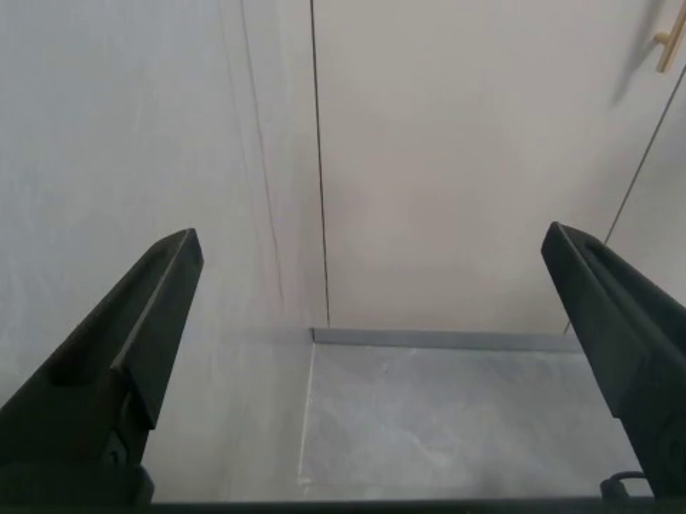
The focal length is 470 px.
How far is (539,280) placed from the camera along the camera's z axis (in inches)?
27.64

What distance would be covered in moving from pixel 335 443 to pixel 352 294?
23.9 centimetres

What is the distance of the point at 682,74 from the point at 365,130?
1.131ft

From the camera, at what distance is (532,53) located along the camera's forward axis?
491 millimetres

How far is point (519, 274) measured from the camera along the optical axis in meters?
0.697

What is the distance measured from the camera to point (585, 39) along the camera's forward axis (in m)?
0.481

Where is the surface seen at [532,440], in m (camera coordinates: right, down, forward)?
(0.306, 0.298, 0.752)

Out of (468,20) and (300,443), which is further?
(300,443)

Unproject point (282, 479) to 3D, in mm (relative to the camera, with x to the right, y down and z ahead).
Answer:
(-73, 265, 553)

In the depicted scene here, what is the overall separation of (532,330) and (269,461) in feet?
1.638

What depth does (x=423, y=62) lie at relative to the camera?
0.499 m

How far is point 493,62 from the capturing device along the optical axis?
49.9cm

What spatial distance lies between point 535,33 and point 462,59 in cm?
7.4

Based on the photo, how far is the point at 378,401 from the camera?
0.794m

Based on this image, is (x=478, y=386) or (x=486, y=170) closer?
(x=486, y=170)

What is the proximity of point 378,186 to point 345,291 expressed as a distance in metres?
0.196

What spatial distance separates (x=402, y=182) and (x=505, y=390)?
447mm

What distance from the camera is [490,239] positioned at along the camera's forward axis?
0.653m

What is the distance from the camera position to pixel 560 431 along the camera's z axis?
765mm

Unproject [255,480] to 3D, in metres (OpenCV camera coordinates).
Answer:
(-0.079, 0.201, 0.415)
